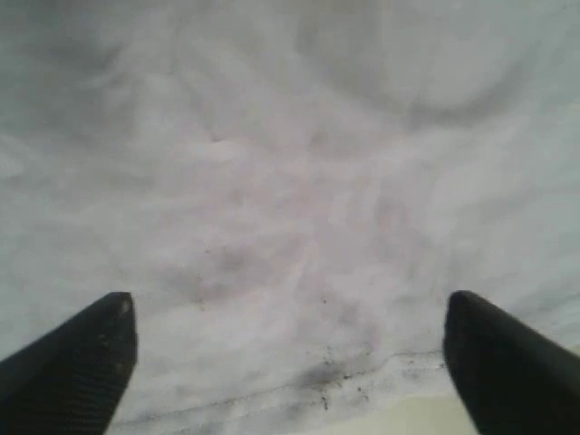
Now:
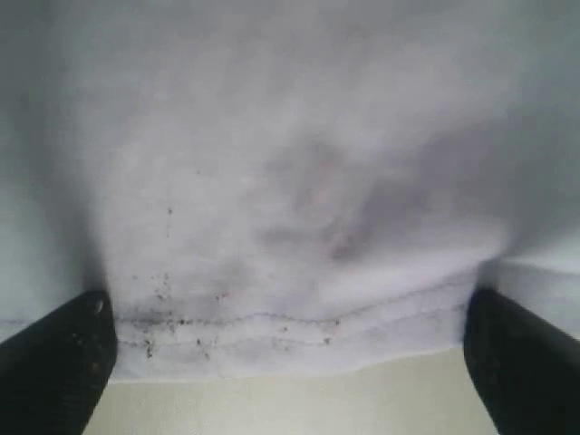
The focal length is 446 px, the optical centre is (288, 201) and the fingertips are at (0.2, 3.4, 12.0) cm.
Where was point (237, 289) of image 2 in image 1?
[378, 343]
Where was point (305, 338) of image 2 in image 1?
[426, 365]
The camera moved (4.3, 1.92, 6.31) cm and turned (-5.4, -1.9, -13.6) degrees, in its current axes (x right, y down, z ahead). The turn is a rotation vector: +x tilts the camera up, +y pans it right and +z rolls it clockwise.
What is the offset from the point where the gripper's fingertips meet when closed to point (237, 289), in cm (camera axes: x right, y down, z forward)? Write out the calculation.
In image 1: (378, 343)
Lens distortion: small
Corrected for the turn = (378, 343) rotated by (5.4, 1.9, 13.6) degrees = (360, 317)
Disparity in x = 360 - 237 = 123 px
Pixels from centre = 360 - 288 = 72 px
Depth = (focal length · move right - pixels from centre · move ahead) / disparity = (446 · 4.3 - 72 · 6.31) / 123 = (1917.8 - 454.32) / 123 = 1463.48 / 123 = 11.9 cm
Right of the camera = (x - centre x) · depth / focal length = (237 - 288) · 11.9 / 446 = -1.4 cm
Down from the camera = (y - centre y) · depth / focal length = (289 - 201) · 11.9 / 446 = 2.3 cm
Offset = (right, down, depth) - fingertips = (-1.4, 2.3, 11.9) - (0.2, 3.4, 12.0) = (-1.6, -1.1, -0.1) cm
Between the fingers? yes
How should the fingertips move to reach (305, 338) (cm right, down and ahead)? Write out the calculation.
In image 1: (426, 365)
Lens distortion: small
Corrected for the turn = (426, 365) rotated by (5.4, 1.9, 13.6) degrees = (401, 349)
Disparity in x = 401 - 305 = 96 px
Pixels from centre = 401 - 288 = 113 px
Depth = (focal length · move right - pixels from centre · move ahead) / disparity = (446 · 4.3 - 113 · 6.31) / 96 = (1917.8 - 713.03) / 96 = 1204.77 / 96 = 12.5 cm
Right of the camera = (x - centre x) · depth / focal length = (305 - 288) · 12.5 / 446 = 0.5 cm
Down from the camera = (y - centre y) · depth / focal length = (338 - 201) · 12.5 / 446 = 3.8 cm
Offset = (right, down, depth) - fingertips = (0.5, 3.8, 12.5) - (0.2, 3.4, 12.0) = (0.3, 0.4, 0.5) cm
Between the fingers? yes
